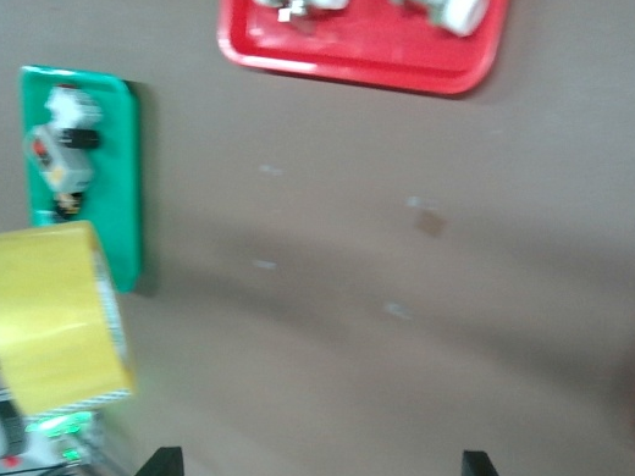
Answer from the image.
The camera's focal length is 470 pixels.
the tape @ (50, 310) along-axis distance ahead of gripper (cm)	13
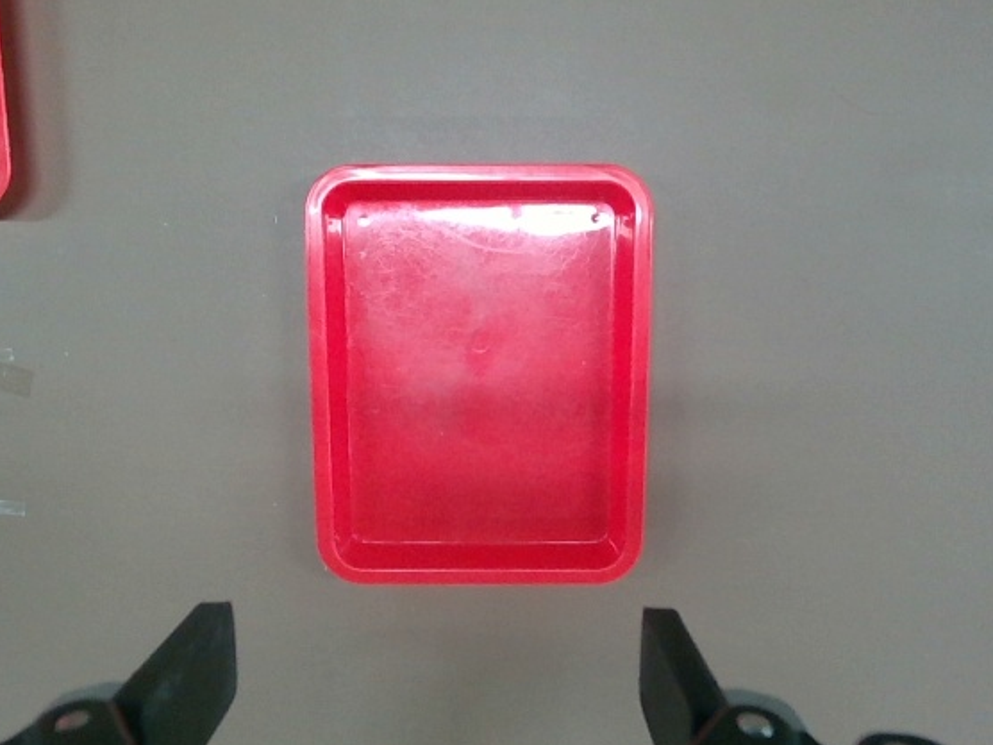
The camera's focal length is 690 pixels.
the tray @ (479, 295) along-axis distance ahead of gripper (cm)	41
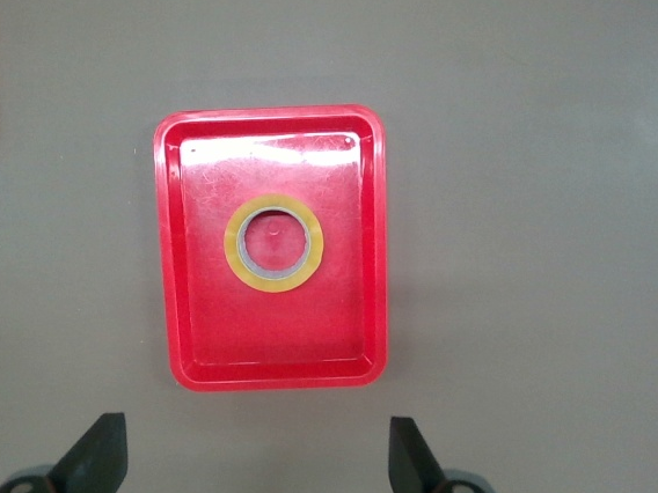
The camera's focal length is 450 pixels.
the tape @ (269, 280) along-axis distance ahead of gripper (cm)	35
